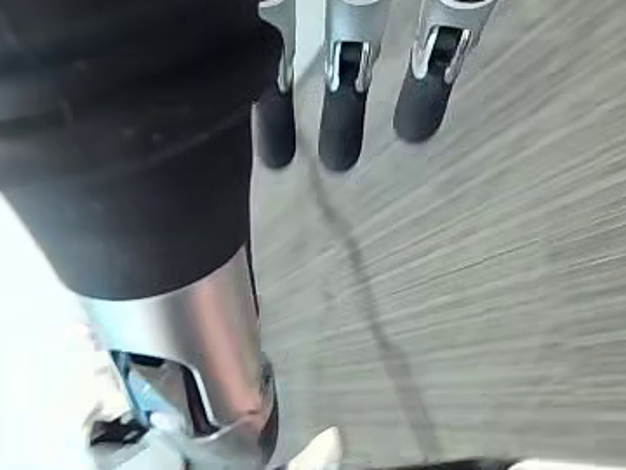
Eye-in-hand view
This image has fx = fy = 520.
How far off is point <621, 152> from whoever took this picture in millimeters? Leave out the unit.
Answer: 824
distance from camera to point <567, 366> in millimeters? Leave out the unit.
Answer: 918
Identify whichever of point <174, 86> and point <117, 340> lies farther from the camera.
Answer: point <117, 340>
